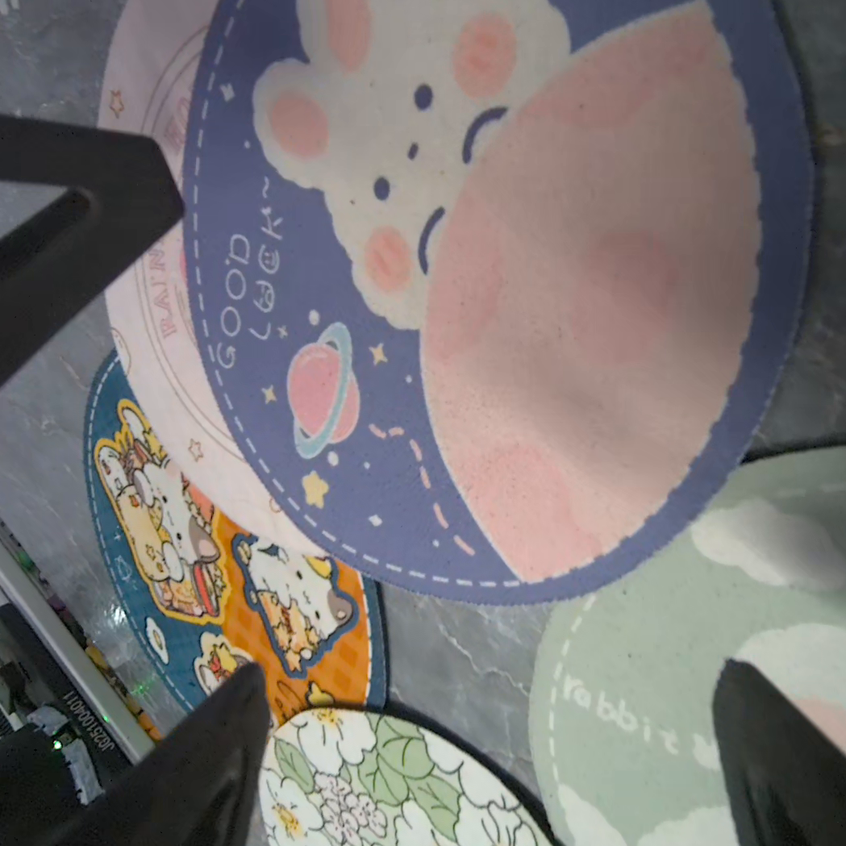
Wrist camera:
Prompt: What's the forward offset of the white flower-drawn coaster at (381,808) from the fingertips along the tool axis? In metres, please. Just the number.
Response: 0.048

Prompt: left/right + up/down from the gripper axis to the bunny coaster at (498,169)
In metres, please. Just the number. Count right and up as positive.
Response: 0.002, 0.076

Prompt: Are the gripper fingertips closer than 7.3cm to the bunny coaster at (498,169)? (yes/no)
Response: No.

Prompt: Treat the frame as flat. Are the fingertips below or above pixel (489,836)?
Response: Above.

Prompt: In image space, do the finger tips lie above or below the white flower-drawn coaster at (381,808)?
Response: Above.

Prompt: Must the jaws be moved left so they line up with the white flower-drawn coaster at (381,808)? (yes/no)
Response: Yes.

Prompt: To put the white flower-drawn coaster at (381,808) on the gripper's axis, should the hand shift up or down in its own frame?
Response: down

